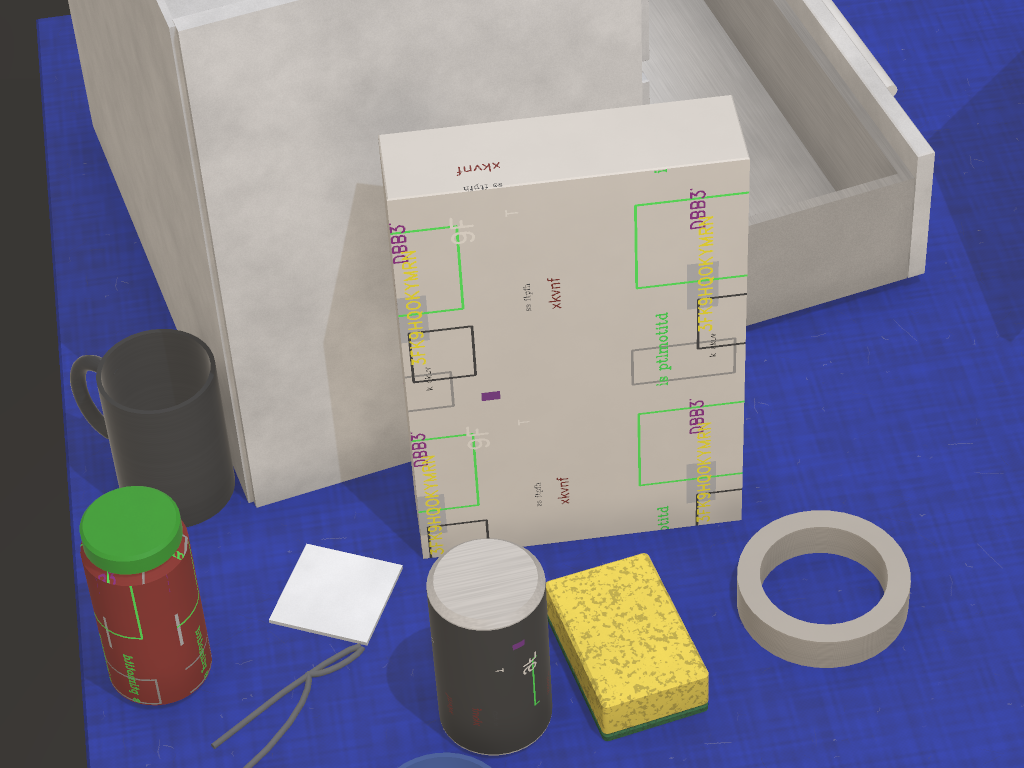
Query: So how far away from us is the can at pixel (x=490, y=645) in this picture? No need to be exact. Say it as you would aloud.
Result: one hundred fifty-two centimetres
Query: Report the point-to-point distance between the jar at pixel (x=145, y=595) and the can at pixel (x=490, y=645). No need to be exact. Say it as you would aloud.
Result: twenty centimetres
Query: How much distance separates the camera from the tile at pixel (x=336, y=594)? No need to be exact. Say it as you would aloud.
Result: one hundred sixty-eight centimetres
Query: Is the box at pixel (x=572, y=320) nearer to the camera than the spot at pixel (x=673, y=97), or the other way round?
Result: the box at pixel (x=572, y=320)
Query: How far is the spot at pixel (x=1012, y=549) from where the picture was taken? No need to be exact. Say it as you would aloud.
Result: one hundred sixty-nine centimetres
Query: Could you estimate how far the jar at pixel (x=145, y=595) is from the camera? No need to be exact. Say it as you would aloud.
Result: one hundred fifty-five centimetres
